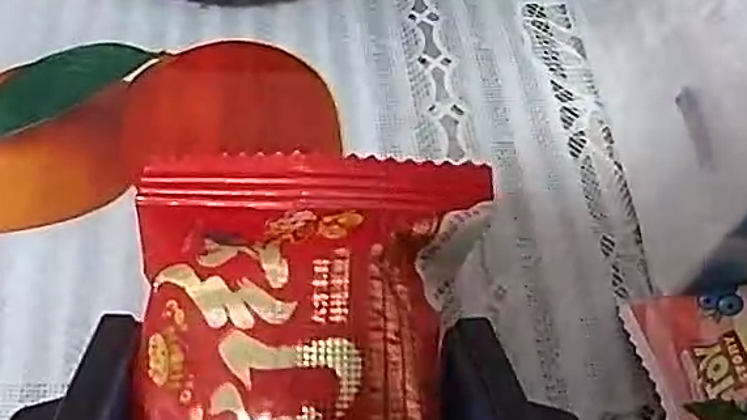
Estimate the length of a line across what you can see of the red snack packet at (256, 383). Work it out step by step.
Actual size: about 3.9 cm
Endpoints: (131, 382), (439, 386)
Size in the image = sqrt((439 - 131)^2 + (386 - 382)^2) = 308 px
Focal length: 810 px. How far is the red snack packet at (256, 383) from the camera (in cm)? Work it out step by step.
Distance from the camera = focal length * actual size / size in the image = 810 * 3.9 / 308 = 10.3 cm
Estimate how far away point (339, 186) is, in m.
0.108
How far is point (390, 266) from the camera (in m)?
0.103
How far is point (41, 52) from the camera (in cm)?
16.6
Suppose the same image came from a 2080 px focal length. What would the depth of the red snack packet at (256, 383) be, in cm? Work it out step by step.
Distance from the camera = focal length * actual size / size in the image = 2080 * 3.9 / 308 = 26.3 cm
